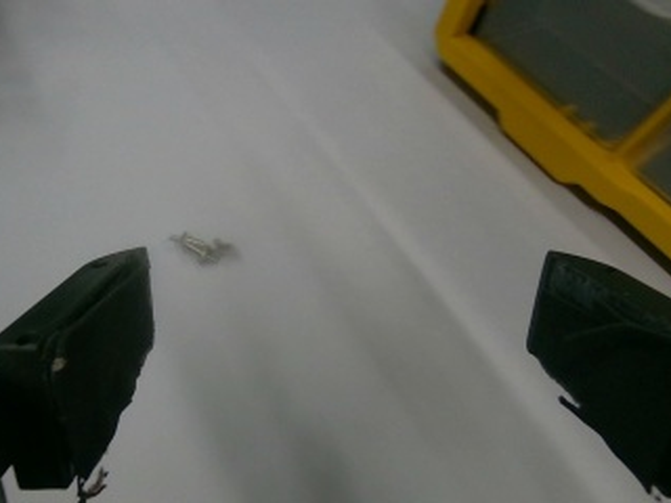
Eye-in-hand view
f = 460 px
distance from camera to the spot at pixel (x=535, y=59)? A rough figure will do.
Somewhere near 28 centimetres.

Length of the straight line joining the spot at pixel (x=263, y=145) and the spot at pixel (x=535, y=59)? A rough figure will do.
They're about 17 centimetres apart.

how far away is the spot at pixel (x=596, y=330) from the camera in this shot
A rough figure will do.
Depth: 8 centimetres.

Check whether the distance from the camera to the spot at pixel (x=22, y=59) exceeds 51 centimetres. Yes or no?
no

